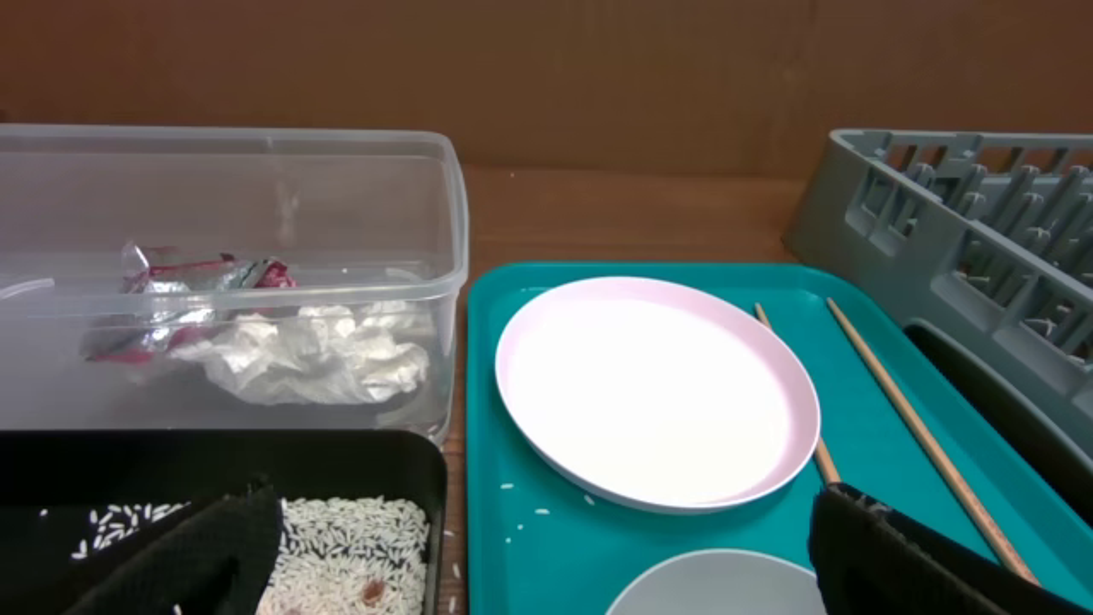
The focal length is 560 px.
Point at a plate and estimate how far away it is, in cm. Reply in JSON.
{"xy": [658, 393], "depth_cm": 33.2}
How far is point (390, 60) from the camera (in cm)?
53.6
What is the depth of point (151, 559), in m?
0.07
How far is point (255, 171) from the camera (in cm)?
36.0
